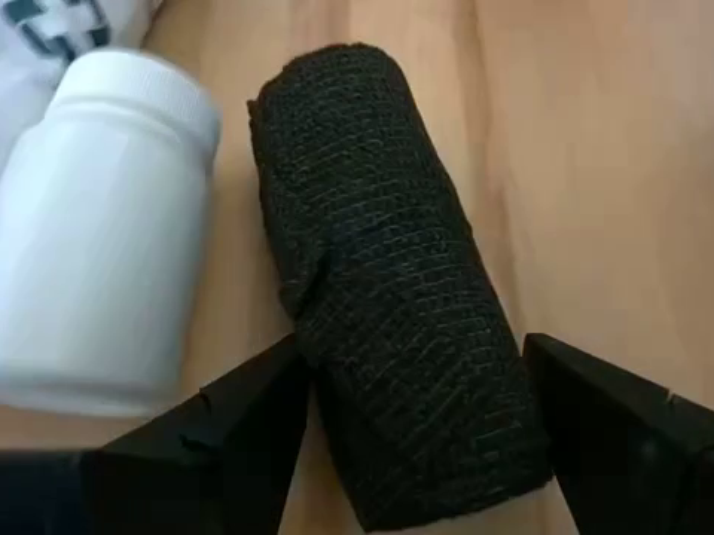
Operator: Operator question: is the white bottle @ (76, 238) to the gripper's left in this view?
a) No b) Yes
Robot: b) Yes
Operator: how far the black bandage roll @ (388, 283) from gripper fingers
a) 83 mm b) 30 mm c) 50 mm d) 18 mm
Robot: b) 30 mm
